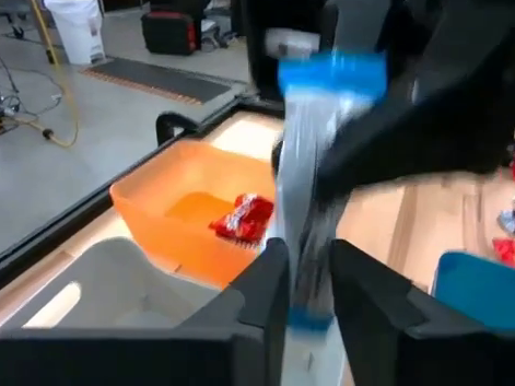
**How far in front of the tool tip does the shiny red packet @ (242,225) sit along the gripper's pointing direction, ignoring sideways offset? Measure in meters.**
0.220 meters

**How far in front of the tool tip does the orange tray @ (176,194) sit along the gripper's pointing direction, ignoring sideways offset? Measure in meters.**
0.301 meters

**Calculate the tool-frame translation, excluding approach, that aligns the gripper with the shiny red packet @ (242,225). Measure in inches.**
left: 1.8 inches; down: 3.7 inches

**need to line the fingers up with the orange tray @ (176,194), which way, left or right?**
left

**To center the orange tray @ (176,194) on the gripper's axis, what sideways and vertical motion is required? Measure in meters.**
left: 0.132 meters; down: 0.091 meters

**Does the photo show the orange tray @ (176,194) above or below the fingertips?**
above

